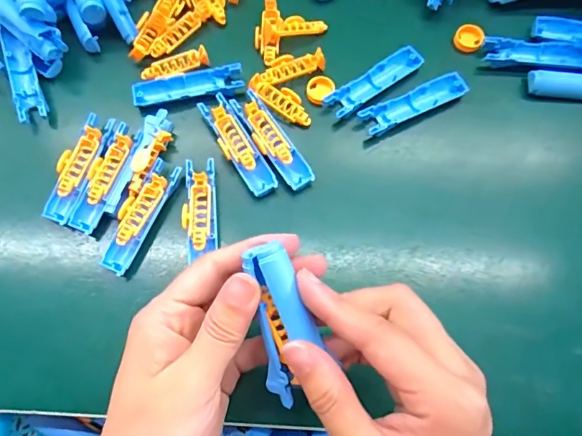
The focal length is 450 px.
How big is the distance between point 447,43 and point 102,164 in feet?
0.862

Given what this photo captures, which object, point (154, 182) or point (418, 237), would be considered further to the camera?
point (418, 237)

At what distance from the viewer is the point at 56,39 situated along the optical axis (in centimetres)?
30.0

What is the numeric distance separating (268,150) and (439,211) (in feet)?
0.439

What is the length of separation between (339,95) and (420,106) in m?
0.055

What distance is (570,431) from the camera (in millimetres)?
253

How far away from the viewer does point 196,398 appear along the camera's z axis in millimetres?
181

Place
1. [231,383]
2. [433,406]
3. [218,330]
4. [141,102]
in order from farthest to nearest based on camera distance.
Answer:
1. [141,102]
2. [231,383]
3. [218,330]
4. [433,406]

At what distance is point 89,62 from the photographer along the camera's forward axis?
1.068ft

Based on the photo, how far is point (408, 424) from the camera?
176 millimetres

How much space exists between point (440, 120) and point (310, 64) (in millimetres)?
102

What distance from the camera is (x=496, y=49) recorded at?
329mm

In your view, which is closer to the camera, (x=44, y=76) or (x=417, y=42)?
(x=44, y=76)

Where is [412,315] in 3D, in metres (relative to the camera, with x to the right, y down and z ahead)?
(0.052, 0.042, 0.198)

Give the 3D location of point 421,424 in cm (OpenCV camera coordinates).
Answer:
(4.9, 7.7, 17.2)

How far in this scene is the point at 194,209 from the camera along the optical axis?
0.277 m

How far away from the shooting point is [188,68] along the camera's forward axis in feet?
1.029

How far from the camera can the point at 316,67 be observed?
316 mm

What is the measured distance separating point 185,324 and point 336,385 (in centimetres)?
7.0

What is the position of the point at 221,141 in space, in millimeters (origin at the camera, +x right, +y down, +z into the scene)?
(-46, -50, 290)

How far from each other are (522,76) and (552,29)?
41 mm

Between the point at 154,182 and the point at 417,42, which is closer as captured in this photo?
the point at 154,182

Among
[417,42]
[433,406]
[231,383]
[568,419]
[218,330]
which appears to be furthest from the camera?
[417,42]
